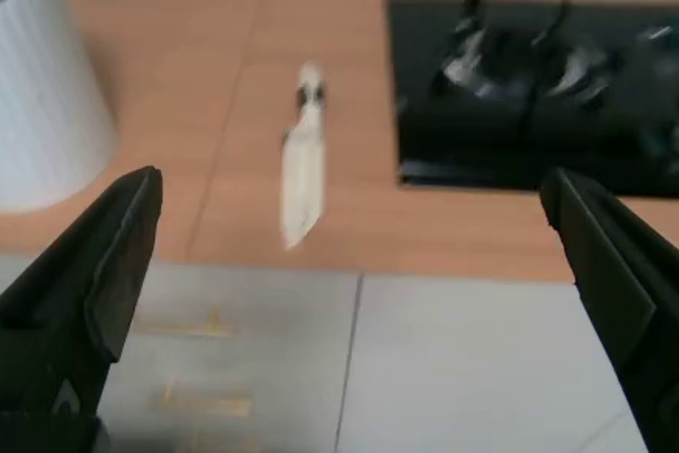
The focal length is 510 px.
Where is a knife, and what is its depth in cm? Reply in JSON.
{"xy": [304, 152], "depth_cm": 54.2}
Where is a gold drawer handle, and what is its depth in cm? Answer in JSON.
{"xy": [234, 407], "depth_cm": 84.2}
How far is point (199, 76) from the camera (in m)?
0.648
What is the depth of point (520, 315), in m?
0.551
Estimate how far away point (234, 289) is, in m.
0.544
